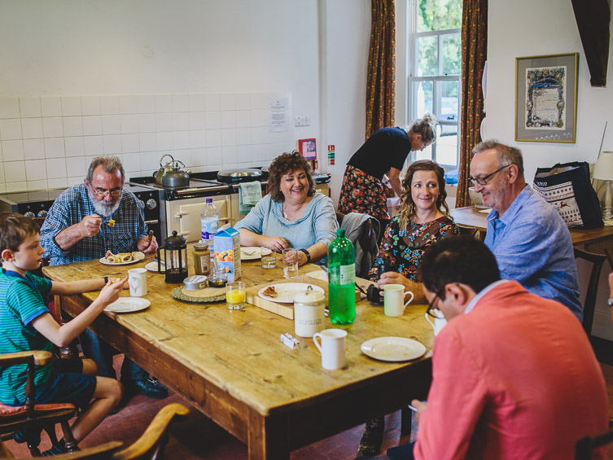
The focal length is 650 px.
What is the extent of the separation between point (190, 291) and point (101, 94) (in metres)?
3.00

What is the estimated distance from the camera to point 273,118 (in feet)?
20.4

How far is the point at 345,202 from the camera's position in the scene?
197 inches

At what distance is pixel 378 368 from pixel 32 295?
1.30 metres

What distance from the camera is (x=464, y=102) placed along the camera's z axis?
587cm

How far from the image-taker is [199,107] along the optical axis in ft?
18.8

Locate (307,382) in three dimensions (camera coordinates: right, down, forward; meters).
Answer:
(0.00, 0.43, 1.84)

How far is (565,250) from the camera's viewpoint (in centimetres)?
255

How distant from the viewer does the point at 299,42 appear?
635 cm

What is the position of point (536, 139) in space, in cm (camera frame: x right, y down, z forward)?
(158, -62, 453)

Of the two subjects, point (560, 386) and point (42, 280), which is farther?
point (42, 280)

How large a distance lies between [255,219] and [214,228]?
56 centimetres

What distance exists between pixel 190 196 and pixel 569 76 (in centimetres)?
283

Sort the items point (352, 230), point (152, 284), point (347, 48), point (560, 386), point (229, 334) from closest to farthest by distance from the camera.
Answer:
1. point (560, 386)
2. point (229, 334)
3. point (152, 284)
4. point (352, 230)
5. point (347, 48)

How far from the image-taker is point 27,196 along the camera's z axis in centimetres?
468

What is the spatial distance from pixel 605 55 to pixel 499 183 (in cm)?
196

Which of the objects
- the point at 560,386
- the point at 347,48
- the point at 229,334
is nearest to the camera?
the point at 560,386

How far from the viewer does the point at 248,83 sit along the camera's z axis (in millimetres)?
6037

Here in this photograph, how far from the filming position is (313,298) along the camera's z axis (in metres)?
2.15

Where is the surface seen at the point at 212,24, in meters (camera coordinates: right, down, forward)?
(-0.82, -1.81, 5.74)

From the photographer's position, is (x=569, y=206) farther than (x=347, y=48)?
No

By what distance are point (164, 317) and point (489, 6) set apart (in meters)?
3.49

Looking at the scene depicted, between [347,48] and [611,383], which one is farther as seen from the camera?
[347,48]
